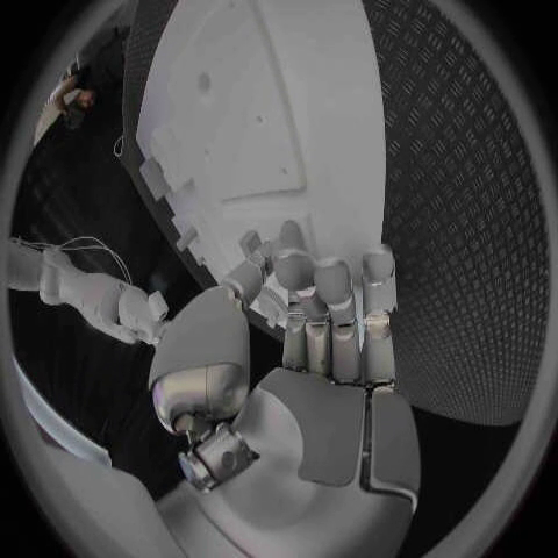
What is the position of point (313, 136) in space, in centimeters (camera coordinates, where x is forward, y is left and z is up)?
(7.7, -1.9, 6.7)

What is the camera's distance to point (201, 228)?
21.9 centimetres

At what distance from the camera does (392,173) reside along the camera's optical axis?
2.64 inches

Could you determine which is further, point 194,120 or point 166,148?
point 166,148

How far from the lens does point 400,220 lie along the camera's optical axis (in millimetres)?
79

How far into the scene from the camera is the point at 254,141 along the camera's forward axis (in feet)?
0.291

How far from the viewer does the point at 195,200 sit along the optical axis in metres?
0.198

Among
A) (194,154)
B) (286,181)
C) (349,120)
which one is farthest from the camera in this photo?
(194,154)

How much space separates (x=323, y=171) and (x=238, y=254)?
15.5 centimetres

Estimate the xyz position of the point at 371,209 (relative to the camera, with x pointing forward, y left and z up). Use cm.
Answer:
(8.6, -5.6, 3.4)

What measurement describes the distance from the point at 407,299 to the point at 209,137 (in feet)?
0.660

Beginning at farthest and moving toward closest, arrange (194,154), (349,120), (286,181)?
(194,154), (286,181), (349,120)

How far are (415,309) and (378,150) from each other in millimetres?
110

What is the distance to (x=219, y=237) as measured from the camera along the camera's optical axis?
221 millimetres

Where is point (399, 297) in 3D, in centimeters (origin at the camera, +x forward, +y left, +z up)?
(11.4, -10.2, -1.3)

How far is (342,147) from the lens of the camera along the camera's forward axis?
0.073m

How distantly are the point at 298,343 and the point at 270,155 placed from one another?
104 millimetres

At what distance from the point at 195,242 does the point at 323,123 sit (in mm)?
278

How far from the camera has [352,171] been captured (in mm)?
78

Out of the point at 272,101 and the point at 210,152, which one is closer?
the point at 272,101

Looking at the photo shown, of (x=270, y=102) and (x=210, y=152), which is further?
(x=210, y=152)

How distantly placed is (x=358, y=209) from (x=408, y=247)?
0.134 feet

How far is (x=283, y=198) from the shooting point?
11.8 centimetres
